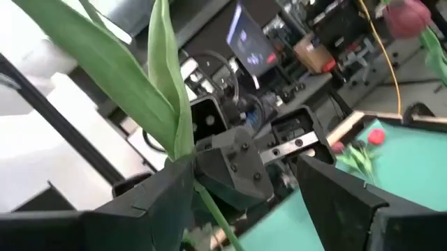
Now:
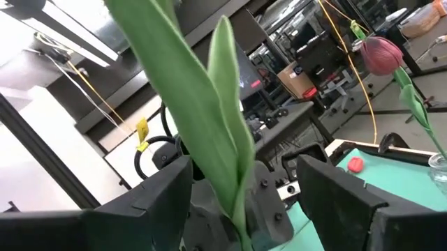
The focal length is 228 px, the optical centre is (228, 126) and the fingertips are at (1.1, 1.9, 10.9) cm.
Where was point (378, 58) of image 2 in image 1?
[402, 20]
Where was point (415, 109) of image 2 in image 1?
[443, 72]
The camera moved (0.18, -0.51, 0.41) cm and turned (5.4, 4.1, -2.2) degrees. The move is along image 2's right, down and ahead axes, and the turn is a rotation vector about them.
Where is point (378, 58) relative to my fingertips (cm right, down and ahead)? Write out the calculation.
Match in image 1: (402, 20)
Lens distortion: small
With the camera's turn undone = (402, 20) rotated by (-5.4, -4.1, 2.2) degrees = (375, 55)
Parallax in x = 375 - 378 = -3 px, too small to triangulate
Depth ≈ 24.4 cm
Right of the camera ≈ 16.3 cm
Down from the camera ≈ -7.4 cm
Offset = (right, down, depth) - fingertips = (16.3, -7.4, 24.4) - (1.1, 1.9, 10.9) = (15.2, -9.3, 13.5) cm
Would the fingertips close on that exact spot? no
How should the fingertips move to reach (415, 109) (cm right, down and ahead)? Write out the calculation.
Match in image 1: (443, 72)
Lens distortion: small
With the camera's turn undone = (443, 72) rotated by (-5.4, -4.1, 2.2) degrees = (413, 104)
Parallax in y = 104 - 109 = -5 px, too small to triangulate
Depth ≈ 26.7 cm
Right of the camera ≈ 22.3 cm
Down from the camera ≈ -2.0 cm
Offset = (right, down, depth) - fingertips = (22.3, -2.0, 26.7) - (1.1, 1.9, 10.9) = (21.2, -3.9, 15.8) cm
Would the fingertips close on that exact spot? no
